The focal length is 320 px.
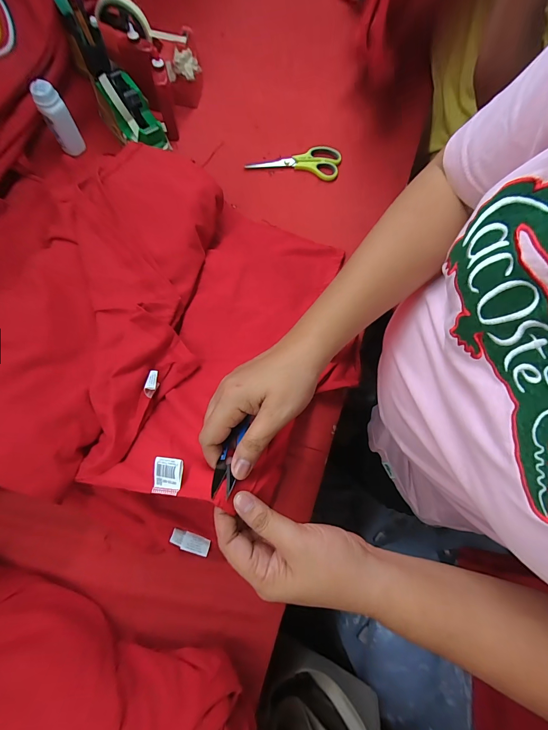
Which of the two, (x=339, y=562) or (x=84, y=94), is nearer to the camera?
(x=339, y=562)

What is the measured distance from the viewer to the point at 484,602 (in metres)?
0.252

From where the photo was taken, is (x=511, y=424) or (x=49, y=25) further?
(x=49, y=25)

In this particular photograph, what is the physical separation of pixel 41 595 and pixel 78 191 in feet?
1.706

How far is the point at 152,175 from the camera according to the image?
0.460 meters

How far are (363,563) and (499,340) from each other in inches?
7.54

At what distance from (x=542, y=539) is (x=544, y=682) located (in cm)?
13.0

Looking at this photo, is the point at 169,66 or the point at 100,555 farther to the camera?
the point at 169,66

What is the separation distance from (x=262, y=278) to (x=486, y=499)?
0.414 meters

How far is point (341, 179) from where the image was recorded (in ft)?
2.029

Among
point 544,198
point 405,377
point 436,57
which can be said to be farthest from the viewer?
point 436,57

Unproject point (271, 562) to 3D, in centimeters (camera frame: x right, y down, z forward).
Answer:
(-0.2, 15.8, 25.3)

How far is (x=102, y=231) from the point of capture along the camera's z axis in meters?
0.436

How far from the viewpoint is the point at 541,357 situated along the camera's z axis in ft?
0.622

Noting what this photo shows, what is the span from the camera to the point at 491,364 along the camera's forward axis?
0.219 m

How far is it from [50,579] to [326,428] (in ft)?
1.352

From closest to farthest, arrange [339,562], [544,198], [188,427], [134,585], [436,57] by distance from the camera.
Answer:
1. [544,198]
2. [339,562]
3. [188,427]
4. [134,585]
5. [436,57]

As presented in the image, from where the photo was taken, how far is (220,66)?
26.23 inches

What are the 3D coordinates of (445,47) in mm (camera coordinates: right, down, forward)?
(334, -620, 616)

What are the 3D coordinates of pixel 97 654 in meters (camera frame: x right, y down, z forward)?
(-0.201, 0.329, 0.359)

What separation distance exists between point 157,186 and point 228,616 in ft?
1.963

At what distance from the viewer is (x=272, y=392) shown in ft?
0.887

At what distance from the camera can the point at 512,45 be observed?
1.580 ft
